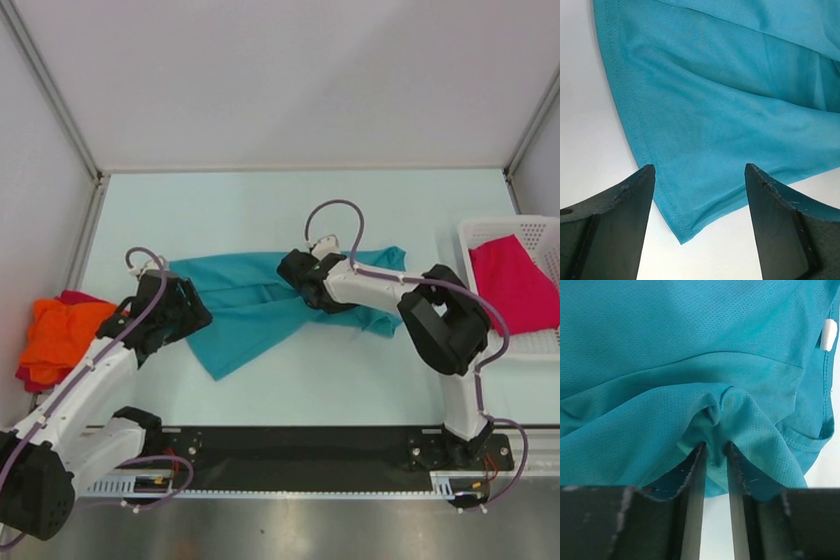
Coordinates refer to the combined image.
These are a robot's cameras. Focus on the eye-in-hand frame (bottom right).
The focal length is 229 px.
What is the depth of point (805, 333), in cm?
17.5
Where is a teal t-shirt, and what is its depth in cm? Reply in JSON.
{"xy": [645, 367], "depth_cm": 12.5}
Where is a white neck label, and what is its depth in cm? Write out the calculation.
Location: (828, 335)
Edge pixels: (825, 351), (832, 319)
Apparent span = √((832 − 825)² + (351 − 319)²) = 33 px
Actual span ≈ 2.7 cm
Depth = focal length × actual span / apparent span = 229 × 2.7 / 33 = 18.7 cm
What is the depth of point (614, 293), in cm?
11.1
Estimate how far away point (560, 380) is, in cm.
10.7
